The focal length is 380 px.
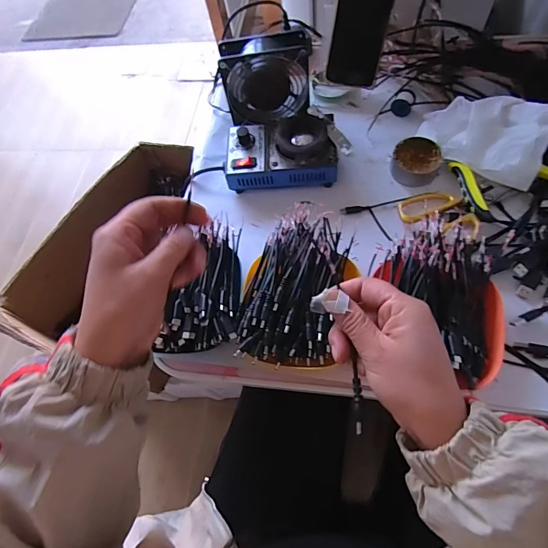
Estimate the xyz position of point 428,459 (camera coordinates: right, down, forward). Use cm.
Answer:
(9.9, 11.8, 24.1)

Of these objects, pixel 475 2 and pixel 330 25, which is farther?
pixel 475 2

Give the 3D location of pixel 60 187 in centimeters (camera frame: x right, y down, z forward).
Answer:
(-71.7, -29.2, 126.9)

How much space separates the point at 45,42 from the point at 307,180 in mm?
1832

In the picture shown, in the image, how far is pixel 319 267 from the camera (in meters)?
0.418

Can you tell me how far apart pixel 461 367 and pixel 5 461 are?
381 mm

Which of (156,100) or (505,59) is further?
(156,100)

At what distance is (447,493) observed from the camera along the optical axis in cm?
23.9

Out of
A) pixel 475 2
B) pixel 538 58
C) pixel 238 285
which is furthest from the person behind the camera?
pixel 475 2

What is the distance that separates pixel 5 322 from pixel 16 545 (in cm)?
47.0

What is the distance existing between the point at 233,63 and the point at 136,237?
1.127 feet

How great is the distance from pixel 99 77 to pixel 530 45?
1.470 meters

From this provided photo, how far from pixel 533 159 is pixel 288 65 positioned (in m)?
0.339

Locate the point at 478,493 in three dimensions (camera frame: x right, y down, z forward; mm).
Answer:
(121, 130, 224)

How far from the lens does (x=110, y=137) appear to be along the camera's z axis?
1.397 metres

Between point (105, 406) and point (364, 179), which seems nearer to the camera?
point (105, 406)

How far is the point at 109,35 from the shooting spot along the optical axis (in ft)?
5.326

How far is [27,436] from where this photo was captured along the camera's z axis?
22.6 cm

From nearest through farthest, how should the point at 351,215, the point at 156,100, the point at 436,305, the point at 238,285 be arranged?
1. the point at 436,305
2. the point at 238,285
3. the point at 351,215
4. the point at 156,100

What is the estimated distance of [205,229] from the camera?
1.497 ft

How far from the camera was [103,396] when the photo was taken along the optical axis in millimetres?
256

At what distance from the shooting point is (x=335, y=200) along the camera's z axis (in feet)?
1.688

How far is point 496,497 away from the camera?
0.219 meters
